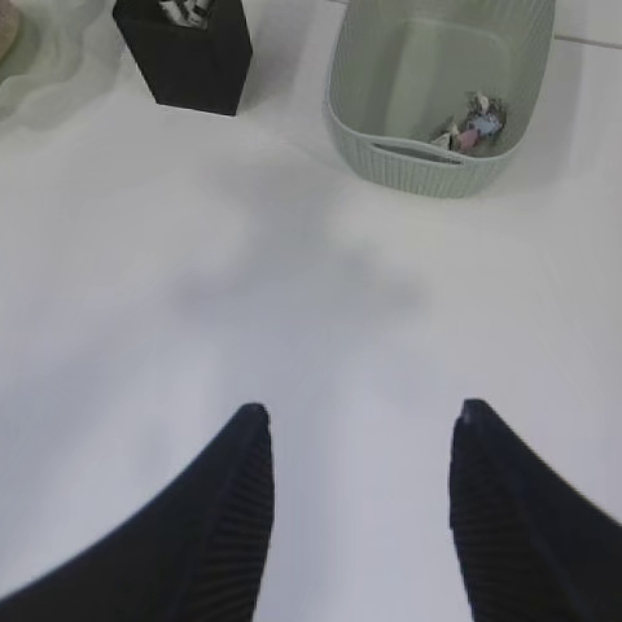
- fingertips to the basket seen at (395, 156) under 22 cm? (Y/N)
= N
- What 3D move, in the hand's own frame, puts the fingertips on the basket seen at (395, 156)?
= right: 3.2 cm, down: 3.2 cm and forward: 35.8 cm
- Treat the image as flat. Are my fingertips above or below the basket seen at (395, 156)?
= below
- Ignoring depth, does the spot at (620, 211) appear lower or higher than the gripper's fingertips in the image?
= higher
